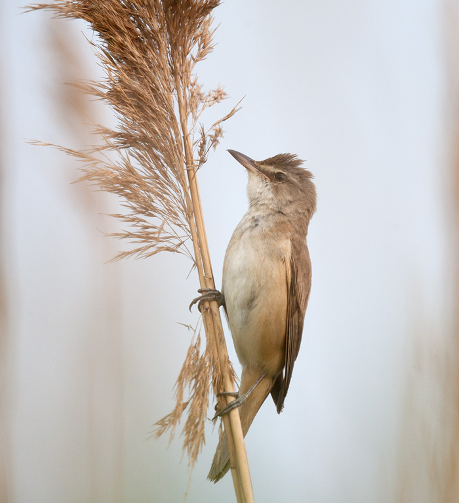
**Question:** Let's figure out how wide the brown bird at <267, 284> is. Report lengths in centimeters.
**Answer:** 5.1 cm.

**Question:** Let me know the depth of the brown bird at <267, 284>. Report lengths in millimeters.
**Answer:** 309 mm.

